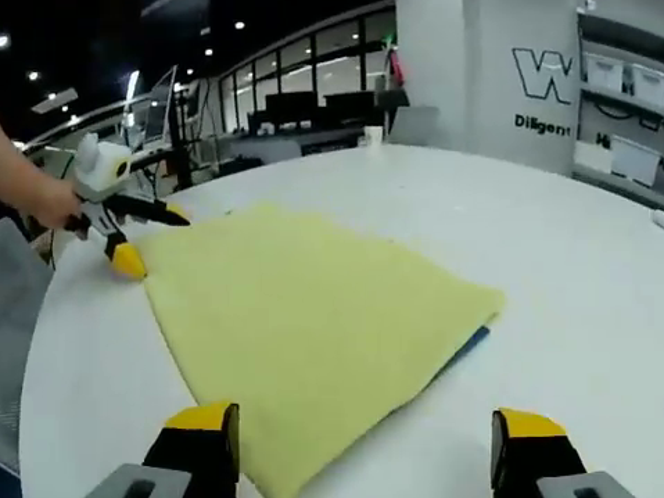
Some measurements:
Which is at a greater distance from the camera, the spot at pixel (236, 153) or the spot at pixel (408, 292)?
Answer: spot at pixel (236, 153)
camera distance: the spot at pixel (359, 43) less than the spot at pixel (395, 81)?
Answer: nope
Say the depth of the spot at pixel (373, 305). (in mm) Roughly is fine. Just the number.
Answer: 212
